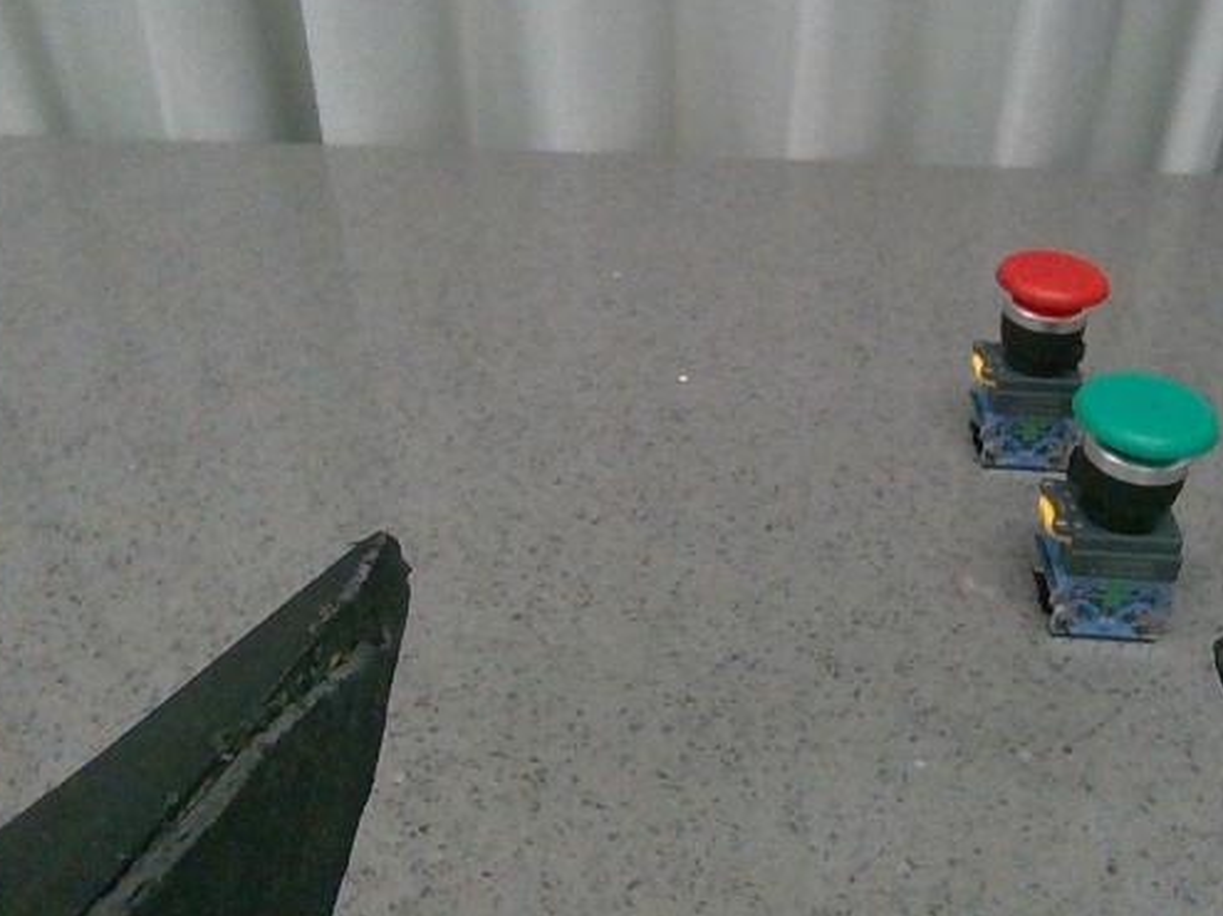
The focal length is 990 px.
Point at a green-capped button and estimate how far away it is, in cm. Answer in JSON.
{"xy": [1142, 414], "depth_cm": 26.9}
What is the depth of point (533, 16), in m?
0.64
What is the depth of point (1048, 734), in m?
0.27
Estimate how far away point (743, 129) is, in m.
0.69
